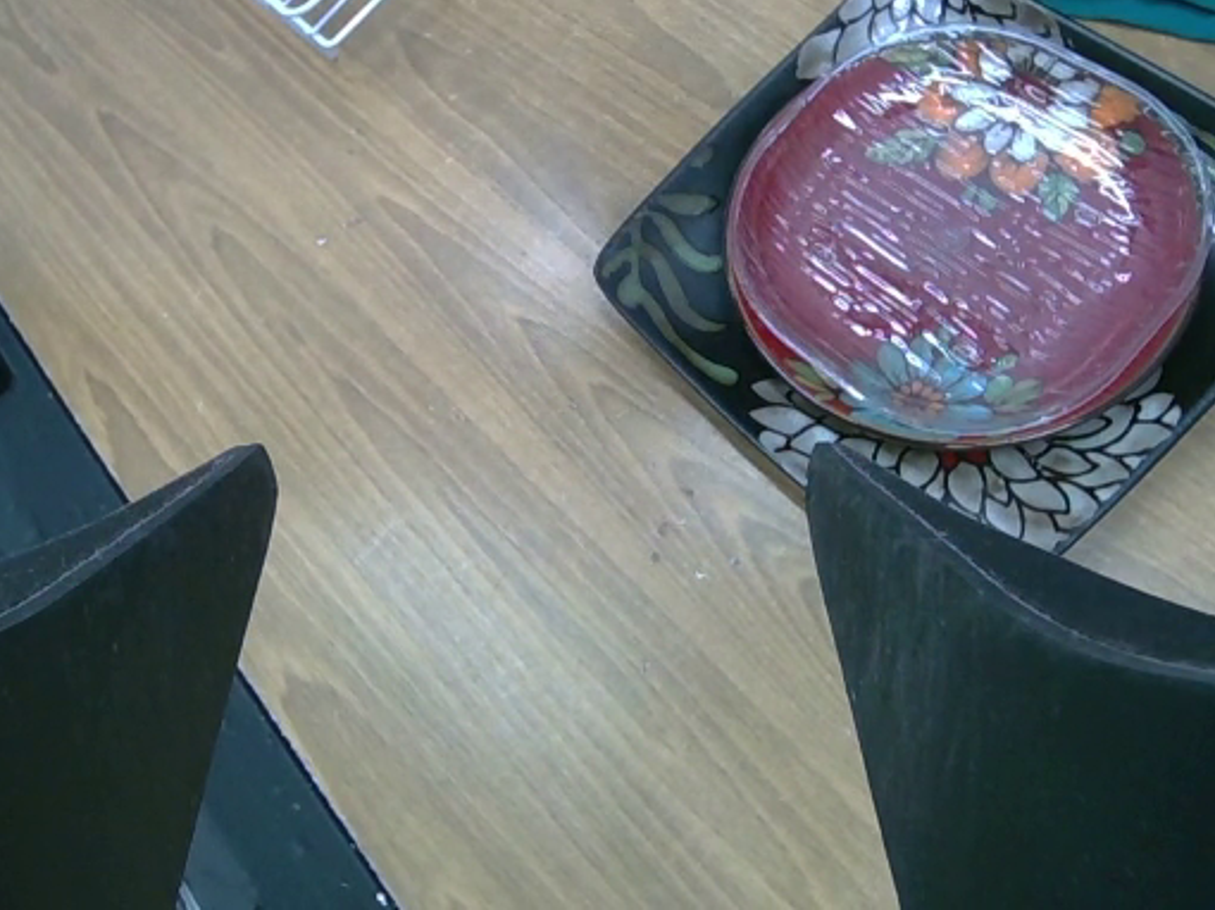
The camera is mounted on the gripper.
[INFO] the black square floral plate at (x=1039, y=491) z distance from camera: 12 in.
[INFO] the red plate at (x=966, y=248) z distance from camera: 13 in.
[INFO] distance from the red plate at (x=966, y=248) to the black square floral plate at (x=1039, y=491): 3 in.
